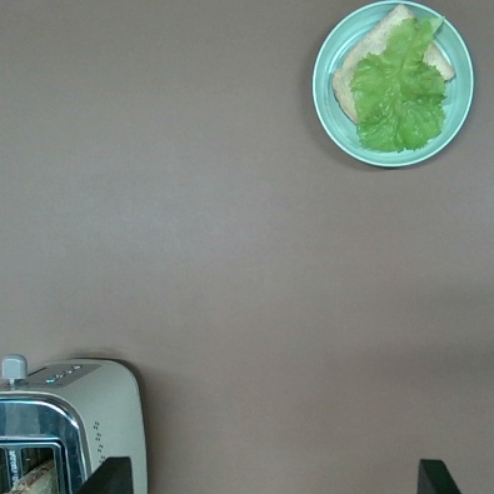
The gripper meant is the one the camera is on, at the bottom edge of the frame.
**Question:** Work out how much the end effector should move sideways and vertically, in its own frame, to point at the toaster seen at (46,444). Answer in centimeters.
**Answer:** left: 26.1 centimeters, down: 11.3 centimeters

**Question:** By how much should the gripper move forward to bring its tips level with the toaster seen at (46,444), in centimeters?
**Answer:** approx. 33.0 centimeters

